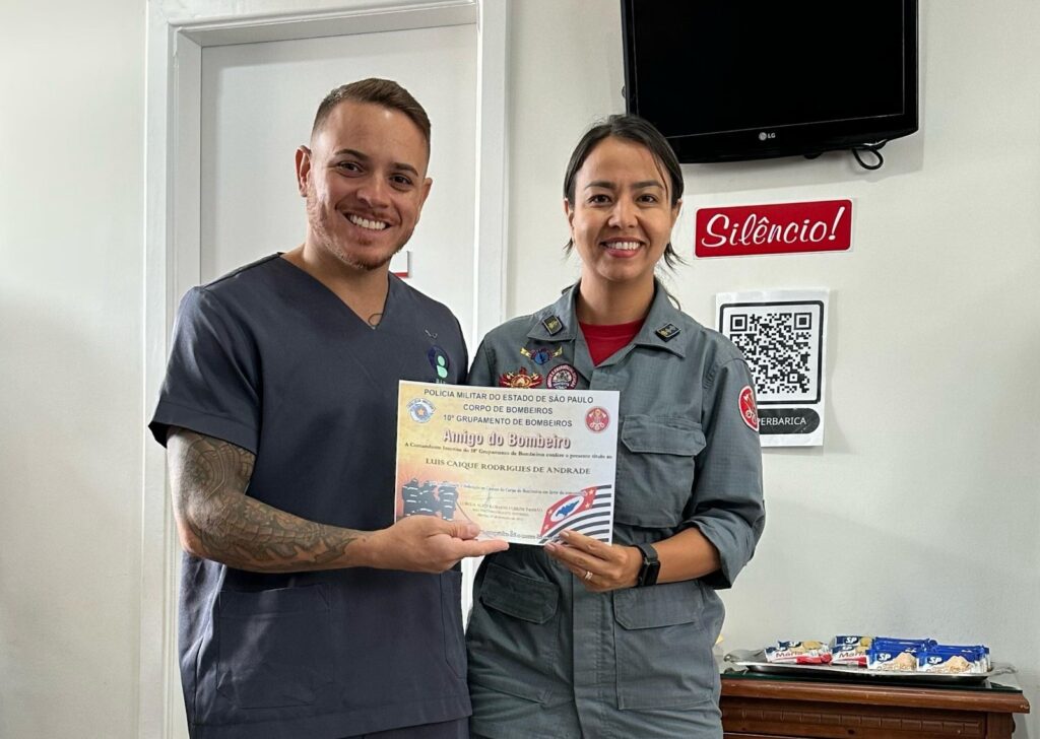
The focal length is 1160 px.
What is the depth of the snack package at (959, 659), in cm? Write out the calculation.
Edges: (920, 658), (990, 660)
Real size ~ 14.1 cm
Size in the image = sqrt((990 - 920)**2 + (660 - 658)**2) = 70 px
Depth = focal length * real size / size in the image = 1160 * 14.1 / 70 = 233.7 cm
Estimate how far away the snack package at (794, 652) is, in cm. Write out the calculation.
Edges: (764, 652), (831, 652)
Real size ~ 13.9 cm
Size in the image = 831 - 764 = 67 px
Depth = focal length * real size / size in the image = 1160 * 13.9 / 67 = 240.7 cm
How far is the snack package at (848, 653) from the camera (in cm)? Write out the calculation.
Edges: (830, 648), (870, 648)
Real size ~ 8.4 cm
Size in the image = 870 - 830 = 40 px
Depth = focal length * real size / size in the image = 1160 * 8.4 / 40 = 243.6 cm
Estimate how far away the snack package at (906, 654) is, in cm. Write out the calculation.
Edges: (871, 642), (936, 644)
Real size ~ 13.1 cm
Size in the image = sqrt((936 - 871)**2 + (644 - 642)**2) = 65 px
Depth = focal length * real size / size in the image = 1160 * 13.1 / 65 = 233.8 cm
